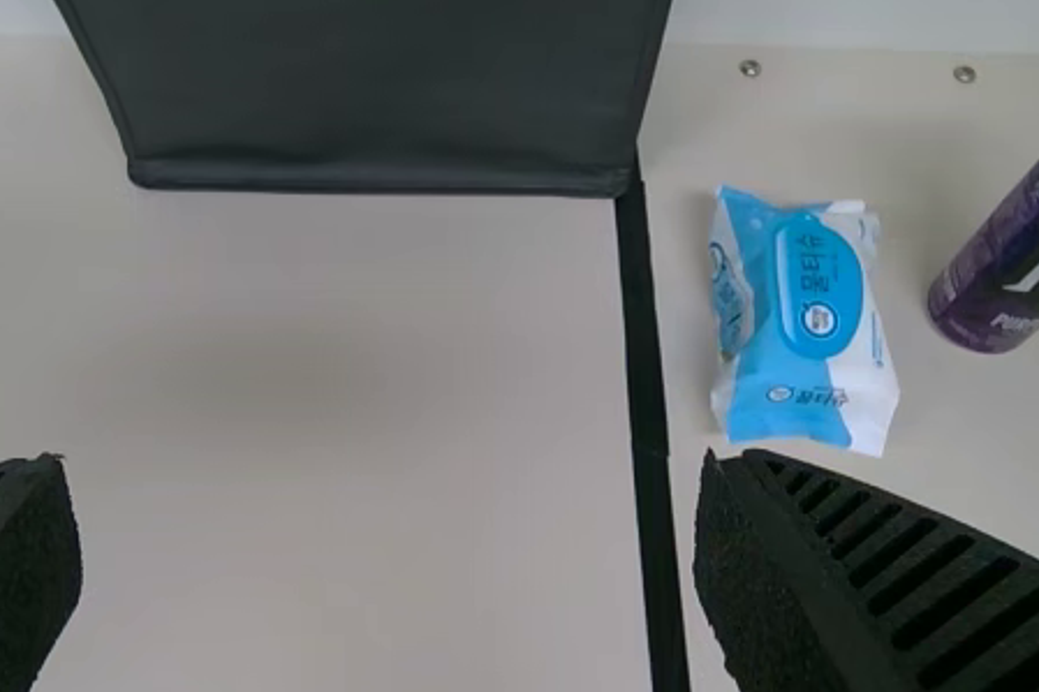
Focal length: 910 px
[request] To pick up the pack, how wide is it across?
[reply] around 7.9cm
[request] How long is the pack please?
[reply] around 11.8cm
